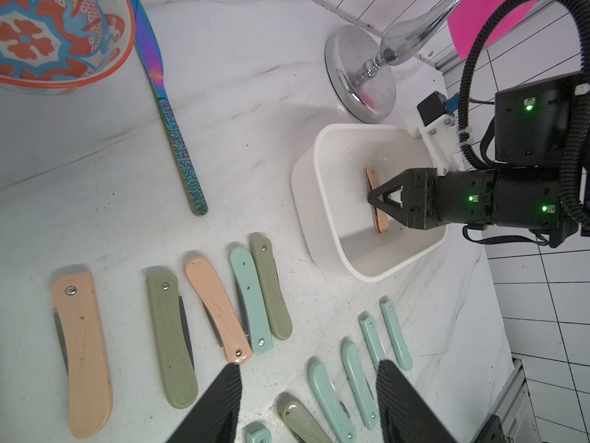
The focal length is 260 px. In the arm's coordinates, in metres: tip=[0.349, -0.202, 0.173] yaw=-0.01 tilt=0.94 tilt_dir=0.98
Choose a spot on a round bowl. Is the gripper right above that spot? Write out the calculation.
Round bowl: at (39, 45)
Where the gripper would land: (299, 372)
Offset right in the picture ~ -0.126 m
Offset up in the picture ~ 0.190 m
Picture right, in the arm's axes = (cos(yaw), sin(yaw)) = (cos(-0.01), sin(-0.01)) = (1.000, -0.010)
Picture up, in the arm's axes = (-sin(yaw), cos(yaw)) = (0.010, 1.000)
Move = offset right * picture right + offset up * picture up = -0.126 * (1.000, -0.010) + 0.190 * (0.010, 1.000) = (-0.124, 0.191) m
Target = tip + move = (0.349, -0.202) + (-0.124, 0.191) = (0.225, -0.011) m
Length of the move = sqrt((-0.124)**2 + 0.191**2) = 0.228 m
Lined up (within 0.02 m)? 0.228 >= 0.02, so no
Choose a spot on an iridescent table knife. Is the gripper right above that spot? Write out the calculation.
Iridescent table knife: at (148, 48)
Where the gripper would land: (299, 372)
Offset right in the picture ~ -0.063 m
Offset up in the picture ~ 0.233 m
Picture right, in the arm's axes = (cos(yaw), sin(yaw)) = (cos(-0.01), sin(-0.01)) = (1.000, -0.010)
Picture up, in the arm's axes = (-sin(yaw), cos(yaw)) = (0.010, 1.000)
Move = offset right * picture right + offset up * picture up = -0.063 * (1.000, -0.010) + 0.233 * (0.010, 1.000) = (-0.061, 0.234) m
Target = tip + move = (0.349, -0.202) + (-0.061, 0.234) = (0.288, 0.032) m
Length of the move = sqrt((-0.061)**2 + 0.234**2) = 0.242 m
Lined up (within 0.02 m)? 0.242 >= 0.02, so no
